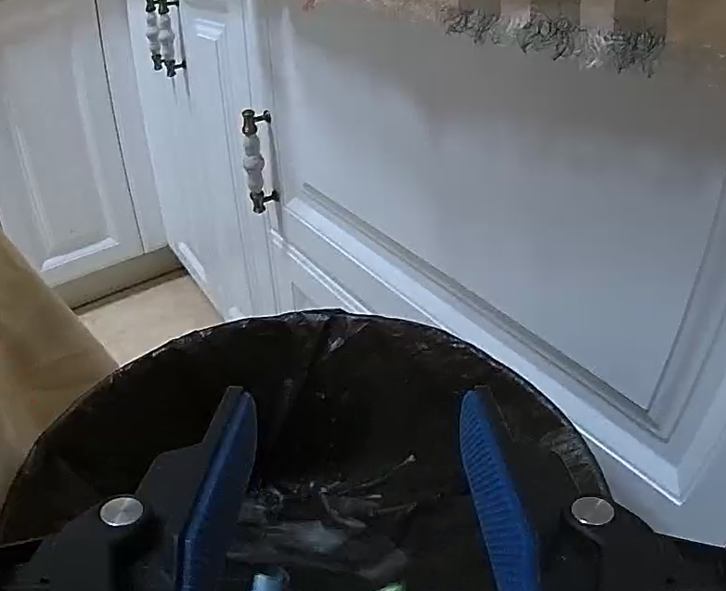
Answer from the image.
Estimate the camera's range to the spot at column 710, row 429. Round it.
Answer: 0.27 m
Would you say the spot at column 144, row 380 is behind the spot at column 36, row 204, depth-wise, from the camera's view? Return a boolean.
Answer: false
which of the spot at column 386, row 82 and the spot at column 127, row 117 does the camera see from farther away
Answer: the spot at column 127, row 117
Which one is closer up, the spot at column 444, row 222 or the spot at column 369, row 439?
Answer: the spot at column 369, row 439
